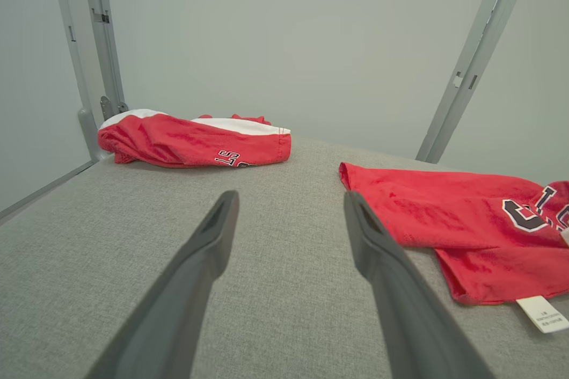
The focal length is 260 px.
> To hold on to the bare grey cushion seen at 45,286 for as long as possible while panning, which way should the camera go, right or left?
left
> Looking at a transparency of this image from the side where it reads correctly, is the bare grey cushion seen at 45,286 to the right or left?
left
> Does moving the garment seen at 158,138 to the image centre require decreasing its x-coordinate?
no
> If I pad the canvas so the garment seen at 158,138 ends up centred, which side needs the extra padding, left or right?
left
